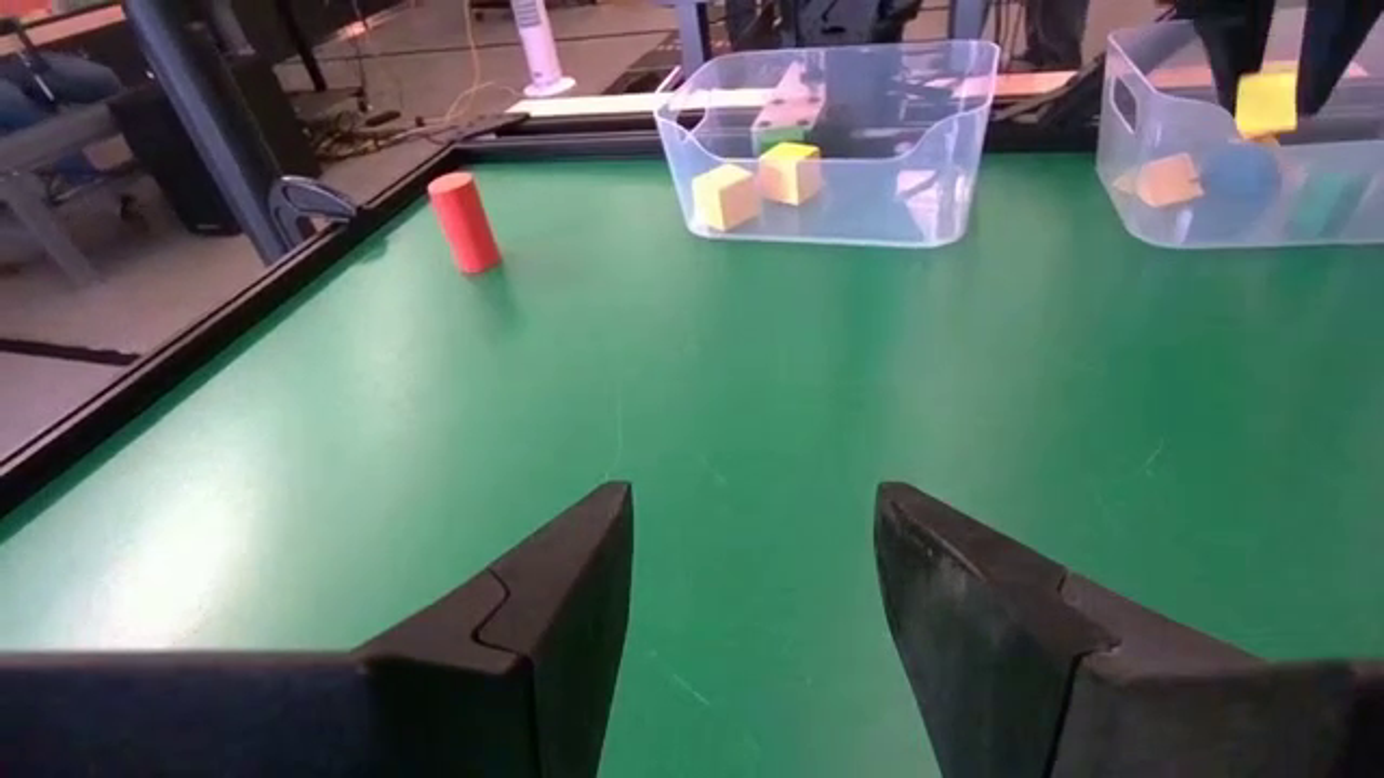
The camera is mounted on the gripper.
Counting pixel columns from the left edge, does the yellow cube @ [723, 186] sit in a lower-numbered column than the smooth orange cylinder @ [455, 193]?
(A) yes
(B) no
(B) no
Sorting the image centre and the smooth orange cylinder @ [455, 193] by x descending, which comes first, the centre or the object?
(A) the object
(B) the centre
(B) the centre
